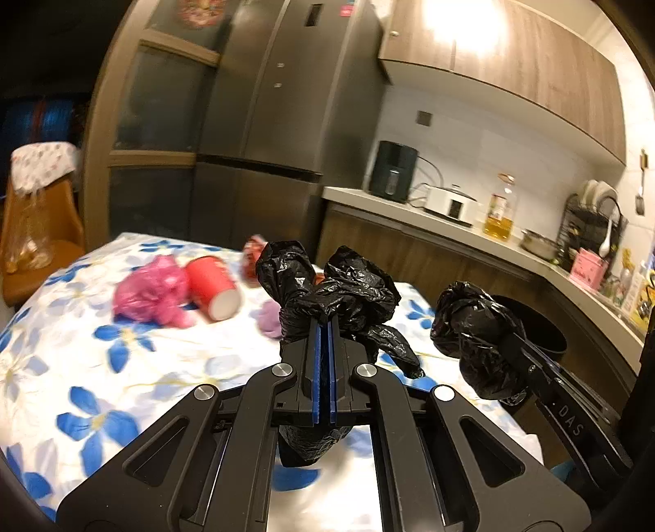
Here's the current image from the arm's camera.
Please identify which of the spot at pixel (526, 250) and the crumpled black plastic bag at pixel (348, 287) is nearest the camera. The crumpled black plastic bag at pixel (348, 287)
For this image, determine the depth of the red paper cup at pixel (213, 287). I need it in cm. 29.4cm
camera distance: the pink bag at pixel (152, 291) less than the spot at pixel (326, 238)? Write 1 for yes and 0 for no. 1
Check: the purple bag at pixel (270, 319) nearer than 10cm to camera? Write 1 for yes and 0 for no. 0
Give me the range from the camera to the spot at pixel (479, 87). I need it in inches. 32.6in
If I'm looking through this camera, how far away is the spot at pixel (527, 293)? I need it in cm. 75.6cm
